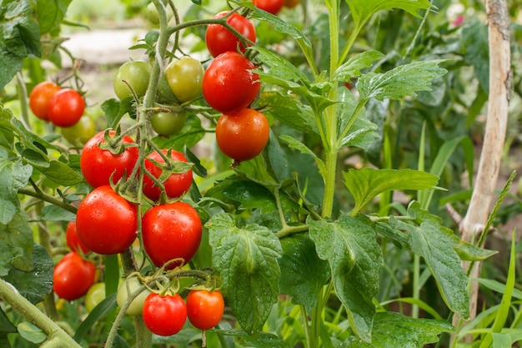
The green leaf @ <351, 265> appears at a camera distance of 80.6 centimetres.
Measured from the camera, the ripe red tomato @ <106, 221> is 77.9 centimetres away.
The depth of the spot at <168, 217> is 79.1 centimetres.
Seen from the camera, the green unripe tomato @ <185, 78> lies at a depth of 87.8 centimetres.
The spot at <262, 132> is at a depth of 86.1 centimetres.
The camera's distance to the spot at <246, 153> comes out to 86.6 centimetres.
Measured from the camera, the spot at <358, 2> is 85.1 centimetres away.
